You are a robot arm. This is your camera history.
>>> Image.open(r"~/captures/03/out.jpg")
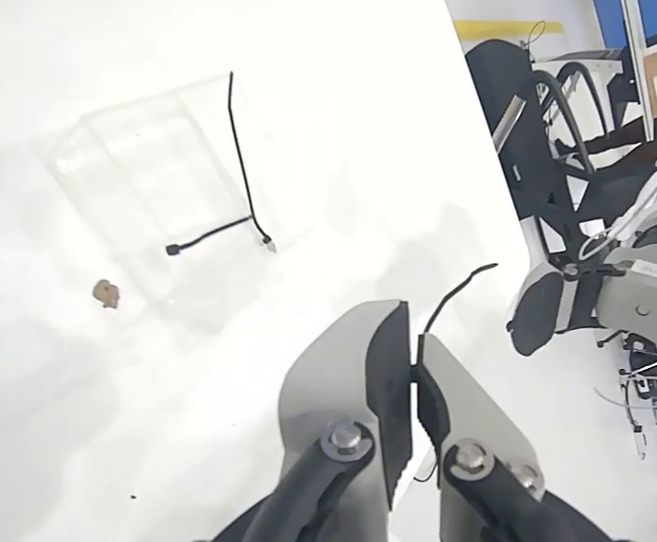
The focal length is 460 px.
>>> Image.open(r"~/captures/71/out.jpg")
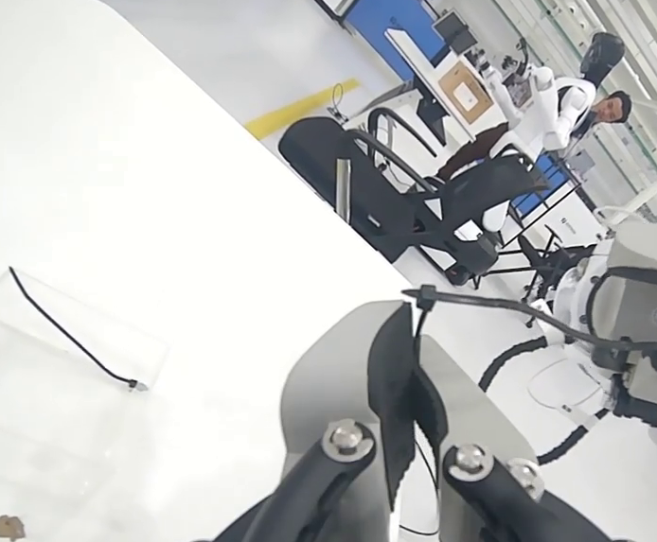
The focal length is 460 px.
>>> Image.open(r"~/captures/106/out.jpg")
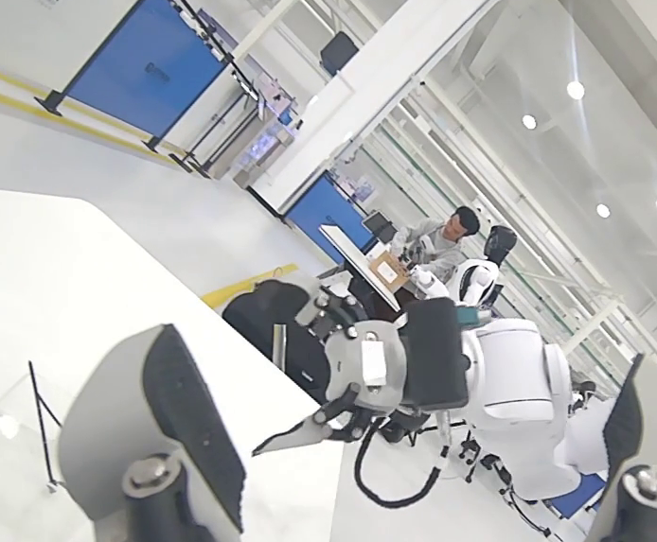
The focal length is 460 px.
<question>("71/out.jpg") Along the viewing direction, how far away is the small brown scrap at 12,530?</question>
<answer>0.219 metres</answer>
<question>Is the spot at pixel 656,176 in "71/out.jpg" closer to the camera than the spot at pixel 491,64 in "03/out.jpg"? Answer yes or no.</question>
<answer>no</answer>
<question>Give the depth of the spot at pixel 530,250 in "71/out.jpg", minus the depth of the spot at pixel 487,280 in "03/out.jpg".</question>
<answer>3.096 metres</answer>
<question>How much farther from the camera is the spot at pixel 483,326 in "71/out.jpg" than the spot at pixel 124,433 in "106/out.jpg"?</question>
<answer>2.998 metres</answer>
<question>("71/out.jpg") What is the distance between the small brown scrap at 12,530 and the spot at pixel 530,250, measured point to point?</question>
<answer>3.906 metres</answer>
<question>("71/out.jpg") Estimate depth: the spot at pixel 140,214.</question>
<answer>0.440 metres</answer>
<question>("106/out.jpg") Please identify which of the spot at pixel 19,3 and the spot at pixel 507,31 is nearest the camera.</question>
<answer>the spot at pixel 19,3</answer>
